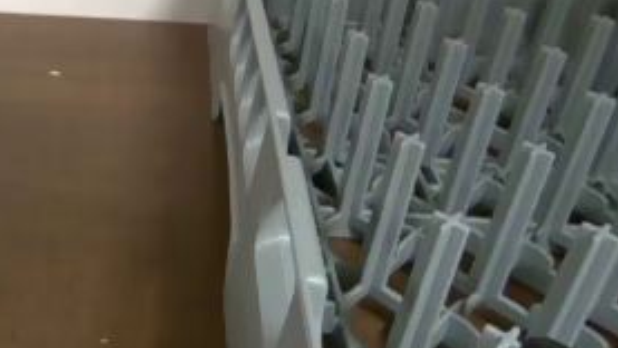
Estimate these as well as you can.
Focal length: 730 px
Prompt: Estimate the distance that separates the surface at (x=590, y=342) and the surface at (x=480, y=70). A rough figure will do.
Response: around 0.30 meters

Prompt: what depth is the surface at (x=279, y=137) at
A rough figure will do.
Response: around 0.24 meters

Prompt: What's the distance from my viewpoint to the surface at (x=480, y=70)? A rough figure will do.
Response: around 0.60 meters

